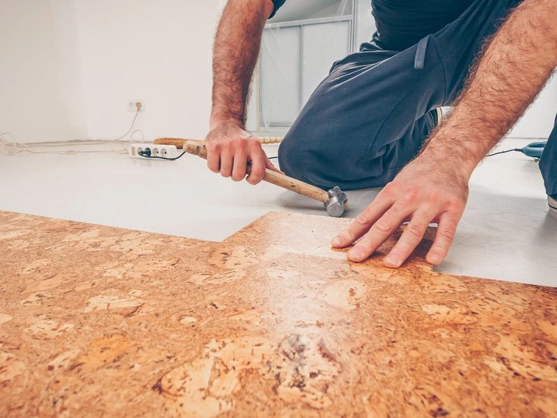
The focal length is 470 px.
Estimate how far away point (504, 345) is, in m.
0.371
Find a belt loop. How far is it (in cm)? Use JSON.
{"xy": [421, 53], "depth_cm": 74.0}
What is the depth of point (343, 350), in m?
0.364
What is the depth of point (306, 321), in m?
0.394
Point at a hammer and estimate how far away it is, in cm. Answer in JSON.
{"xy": [292, 184], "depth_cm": 69.3}
